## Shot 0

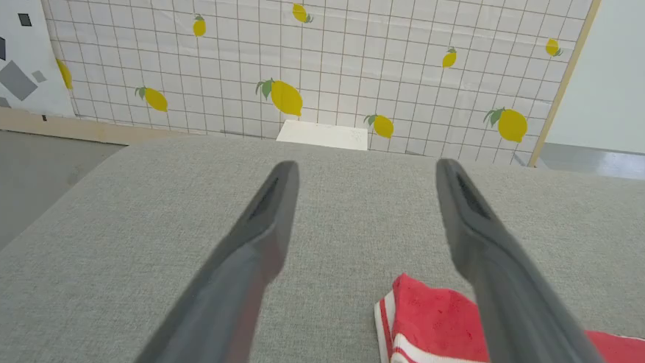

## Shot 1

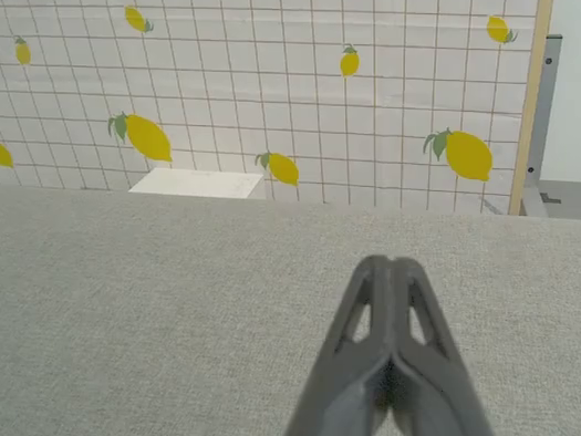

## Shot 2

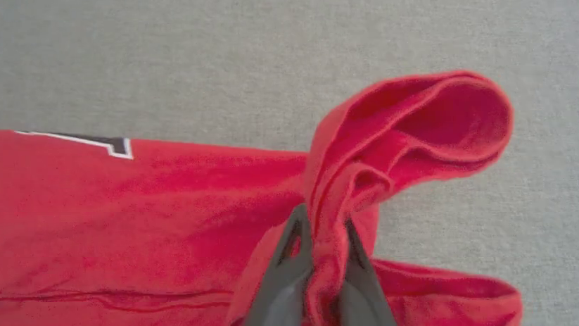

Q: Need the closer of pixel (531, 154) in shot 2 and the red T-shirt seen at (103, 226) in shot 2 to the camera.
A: The red T-shirt seen at (103, 226) in shot 2
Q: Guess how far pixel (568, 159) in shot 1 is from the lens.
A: 39.5 inches
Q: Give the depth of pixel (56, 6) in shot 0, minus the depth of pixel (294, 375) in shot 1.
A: 21.3 inches
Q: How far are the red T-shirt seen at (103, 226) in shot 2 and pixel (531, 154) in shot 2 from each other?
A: 9.5 inches
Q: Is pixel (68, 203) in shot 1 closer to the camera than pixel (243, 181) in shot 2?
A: No
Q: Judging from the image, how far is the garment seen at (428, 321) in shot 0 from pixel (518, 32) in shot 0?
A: 30.6 inches
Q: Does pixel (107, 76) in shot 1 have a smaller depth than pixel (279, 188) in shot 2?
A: No
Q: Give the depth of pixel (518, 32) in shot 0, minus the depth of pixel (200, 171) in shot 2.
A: 22.3 inches
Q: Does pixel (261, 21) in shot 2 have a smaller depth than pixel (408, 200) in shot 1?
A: Yes
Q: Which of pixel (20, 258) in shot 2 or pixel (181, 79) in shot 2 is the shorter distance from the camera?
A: Pixel (20, 258) in shot 2
